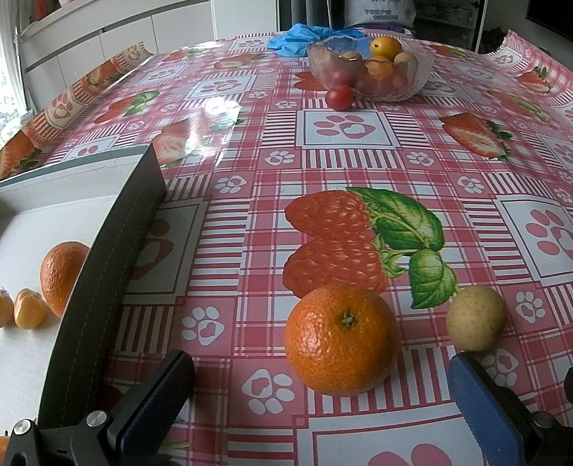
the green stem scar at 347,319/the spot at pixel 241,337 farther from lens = the spot at pixel 241,337
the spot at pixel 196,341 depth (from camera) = 120 mm
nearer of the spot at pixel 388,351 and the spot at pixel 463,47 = the spot at pixel 388,351
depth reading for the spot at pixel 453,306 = 104 mm
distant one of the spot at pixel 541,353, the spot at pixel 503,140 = the spot at pixel 503,140
